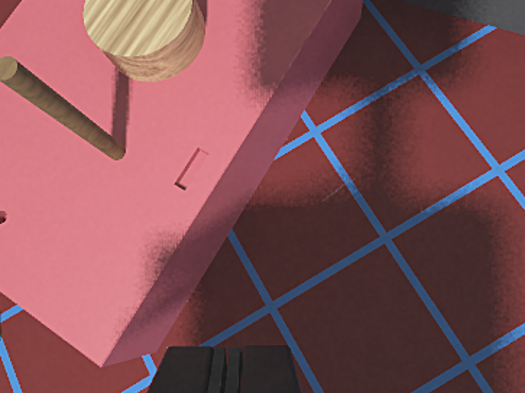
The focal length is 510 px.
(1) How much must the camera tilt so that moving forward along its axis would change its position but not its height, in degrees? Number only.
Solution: 76
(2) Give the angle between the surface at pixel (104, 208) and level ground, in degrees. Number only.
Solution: 0
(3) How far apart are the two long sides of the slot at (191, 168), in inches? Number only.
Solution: 0.2
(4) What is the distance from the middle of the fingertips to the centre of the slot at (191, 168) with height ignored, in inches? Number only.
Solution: 2.4
